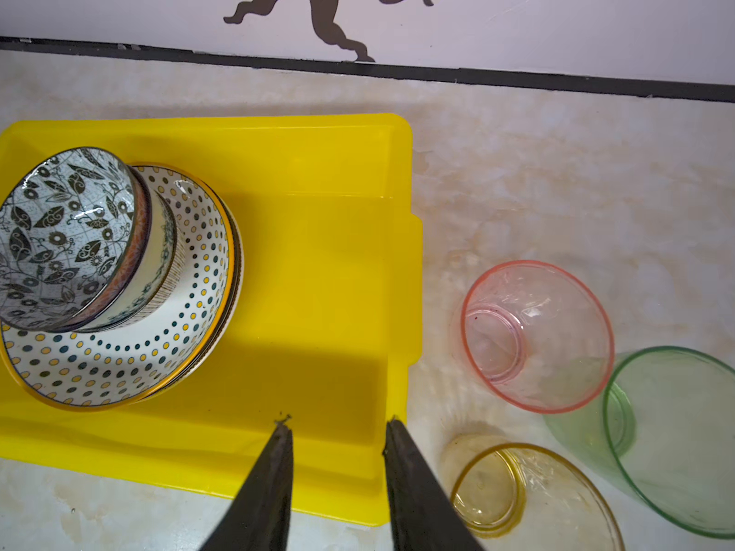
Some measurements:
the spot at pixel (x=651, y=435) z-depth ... 26.6 cm
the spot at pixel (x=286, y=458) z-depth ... 8.4 cm
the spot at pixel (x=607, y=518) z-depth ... 17.6 cm
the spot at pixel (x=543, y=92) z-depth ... 34.9 cm
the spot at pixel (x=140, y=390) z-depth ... 22.2 cm
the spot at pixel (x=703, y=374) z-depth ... 21.0 cm
